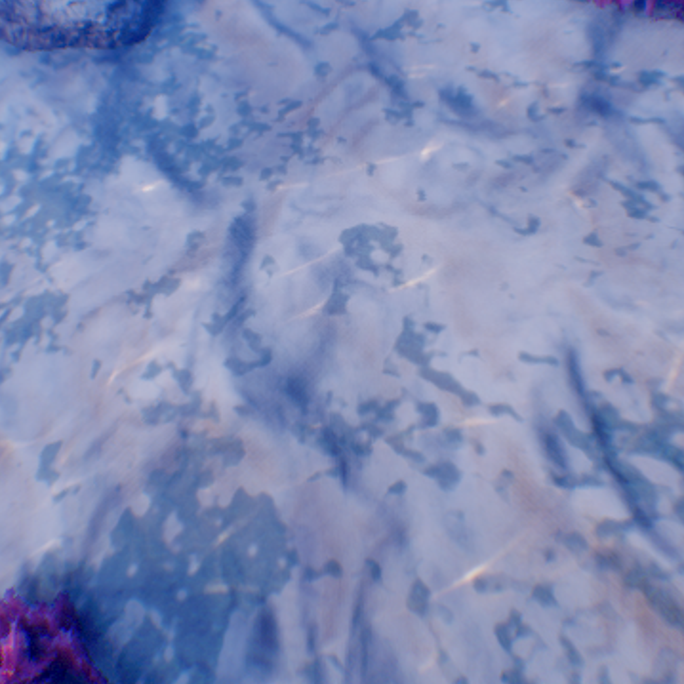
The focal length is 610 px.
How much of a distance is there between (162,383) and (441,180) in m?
2.25

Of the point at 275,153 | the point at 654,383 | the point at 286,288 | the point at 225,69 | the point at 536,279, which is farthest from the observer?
the point at 225,69

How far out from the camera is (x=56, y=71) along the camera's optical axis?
5.58 meters

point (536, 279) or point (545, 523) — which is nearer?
point (545, 523)

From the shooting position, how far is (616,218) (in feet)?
11.5

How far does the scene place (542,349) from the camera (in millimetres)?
3333

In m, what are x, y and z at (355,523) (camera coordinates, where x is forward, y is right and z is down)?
(3.27, 0.07, 0.87)

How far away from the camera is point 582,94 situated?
3.98m

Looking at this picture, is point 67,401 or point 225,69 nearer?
point 67,401

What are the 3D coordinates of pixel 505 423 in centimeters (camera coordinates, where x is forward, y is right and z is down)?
(323, 84, 39)

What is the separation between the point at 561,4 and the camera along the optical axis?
444 cm

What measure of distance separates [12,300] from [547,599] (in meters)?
4.14

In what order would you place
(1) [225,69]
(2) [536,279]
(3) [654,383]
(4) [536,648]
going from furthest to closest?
(1) [225,69] → (2) [536,279] → (3) [654,383] → (4) [536,648]

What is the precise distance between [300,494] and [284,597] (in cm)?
47

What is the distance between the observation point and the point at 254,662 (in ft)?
10.3

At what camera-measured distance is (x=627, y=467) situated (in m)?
2.99

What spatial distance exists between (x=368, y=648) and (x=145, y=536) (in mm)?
1349

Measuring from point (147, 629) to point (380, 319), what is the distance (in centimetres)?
199

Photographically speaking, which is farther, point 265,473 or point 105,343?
point 105,343

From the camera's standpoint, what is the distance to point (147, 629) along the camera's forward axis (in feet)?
11.0

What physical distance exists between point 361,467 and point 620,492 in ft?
4.10

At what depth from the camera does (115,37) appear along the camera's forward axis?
5396 mm

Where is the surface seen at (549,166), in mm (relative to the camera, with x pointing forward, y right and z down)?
(3801, 1349, -1150)
